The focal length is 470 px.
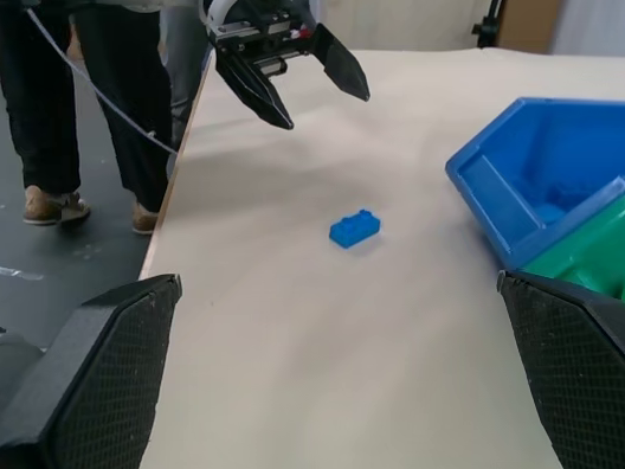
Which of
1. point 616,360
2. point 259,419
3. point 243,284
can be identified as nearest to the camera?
point 616,360

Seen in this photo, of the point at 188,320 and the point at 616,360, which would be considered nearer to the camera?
the point at 616,360

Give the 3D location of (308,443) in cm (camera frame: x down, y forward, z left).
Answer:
(8.5, 18.6, 0.2)

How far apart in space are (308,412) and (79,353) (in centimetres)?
15.0

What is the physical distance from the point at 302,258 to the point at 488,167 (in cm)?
13.0

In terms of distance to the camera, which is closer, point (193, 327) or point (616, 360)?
point (616, 360)

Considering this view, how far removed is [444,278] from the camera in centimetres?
27.0

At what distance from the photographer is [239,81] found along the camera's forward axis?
1.089 ft

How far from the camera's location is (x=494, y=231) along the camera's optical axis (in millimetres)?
260

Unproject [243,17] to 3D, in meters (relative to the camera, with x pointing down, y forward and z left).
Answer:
(-0.149, 0.326, 0.048)

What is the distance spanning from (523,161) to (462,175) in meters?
0.04

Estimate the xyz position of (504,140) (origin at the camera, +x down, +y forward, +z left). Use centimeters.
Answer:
(-6.2, 30.5, -12.6)

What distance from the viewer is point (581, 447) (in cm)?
7.1

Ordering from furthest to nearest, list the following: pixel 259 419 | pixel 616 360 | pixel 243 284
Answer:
pixel 243 284
pixel 259 419
pixel 616 360

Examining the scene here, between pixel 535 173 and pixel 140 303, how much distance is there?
30.4 cm

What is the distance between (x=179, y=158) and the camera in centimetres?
39.6

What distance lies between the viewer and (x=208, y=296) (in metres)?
0.26

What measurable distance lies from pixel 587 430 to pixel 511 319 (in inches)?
1.25

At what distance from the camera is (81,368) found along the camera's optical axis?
61 mm

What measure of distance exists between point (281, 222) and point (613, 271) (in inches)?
7.74

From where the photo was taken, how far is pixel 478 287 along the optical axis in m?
0.26

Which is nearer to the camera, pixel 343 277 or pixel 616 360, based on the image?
pixel 616 360

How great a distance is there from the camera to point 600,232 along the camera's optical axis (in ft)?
0.66
